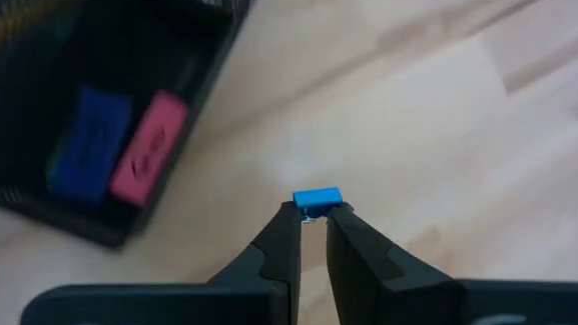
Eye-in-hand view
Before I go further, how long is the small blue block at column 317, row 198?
0.6 in
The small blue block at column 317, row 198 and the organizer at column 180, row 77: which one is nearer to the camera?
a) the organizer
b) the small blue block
b
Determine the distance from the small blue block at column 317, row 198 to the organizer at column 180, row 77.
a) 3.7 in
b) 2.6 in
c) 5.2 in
a
